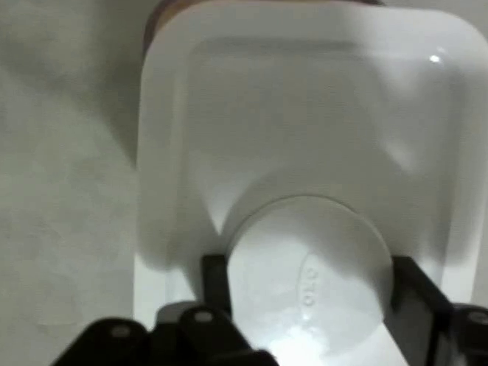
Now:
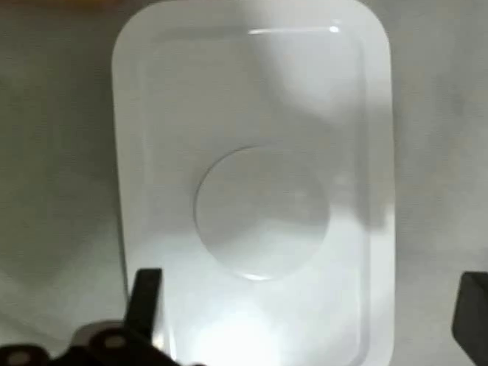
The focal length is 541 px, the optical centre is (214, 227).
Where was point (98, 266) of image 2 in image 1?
out of view
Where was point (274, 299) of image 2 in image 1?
out of view
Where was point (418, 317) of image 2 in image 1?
out of view
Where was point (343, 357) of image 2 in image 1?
out of view
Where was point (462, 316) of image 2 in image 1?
on the gripper
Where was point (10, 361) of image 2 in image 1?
on the gripper
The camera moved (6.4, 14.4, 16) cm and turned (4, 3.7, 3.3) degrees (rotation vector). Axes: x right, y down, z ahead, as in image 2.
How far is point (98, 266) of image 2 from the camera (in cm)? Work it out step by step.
Same point in image 1: out of view, so can't triangulate
Depth ~ 24.4 cm
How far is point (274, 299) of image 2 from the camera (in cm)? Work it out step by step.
Same point in image 1: out of view, so can't triangulate
Depth ~ 24.6 cm
